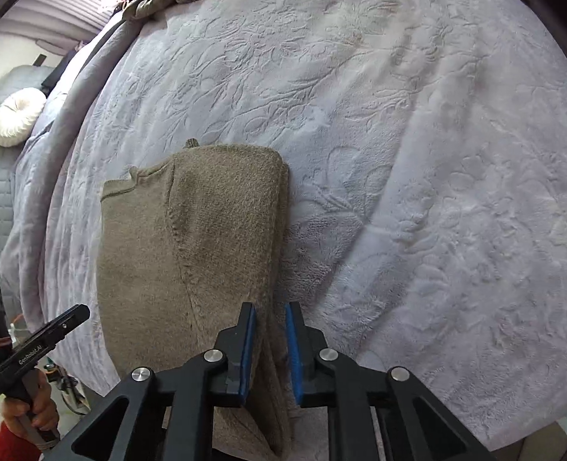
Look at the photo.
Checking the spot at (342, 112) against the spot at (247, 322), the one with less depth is the spot at (247, 322).
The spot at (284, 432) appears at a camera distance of 0.132 metres.
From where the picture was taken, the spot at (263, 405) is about 0.133 metres away.
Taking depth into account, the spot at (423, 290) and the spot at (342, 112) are 0.152 metres apart.
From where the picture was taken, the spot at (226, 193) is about 0.157 metres away.
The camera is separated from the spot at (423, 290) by 0.138 metres.
